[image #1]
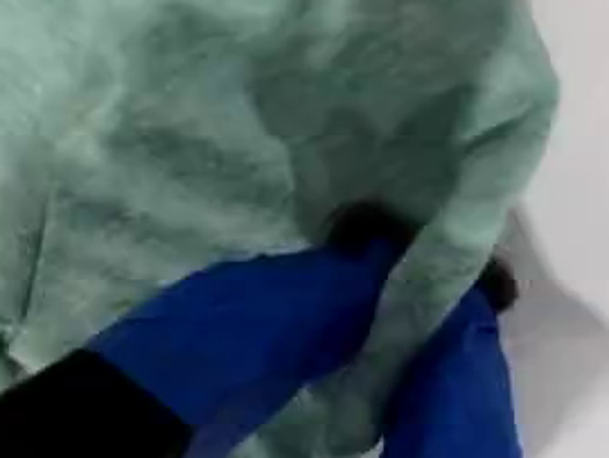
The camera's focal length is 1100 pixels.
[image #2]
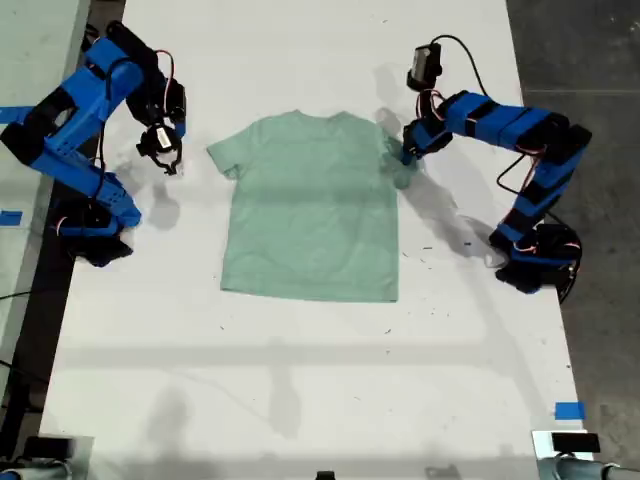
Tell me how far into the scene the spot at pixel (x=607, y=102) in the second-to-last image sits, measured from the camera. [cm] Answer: ~17.4 centimeters
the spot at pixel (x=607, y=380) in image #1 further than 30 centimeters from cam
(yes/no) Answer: No
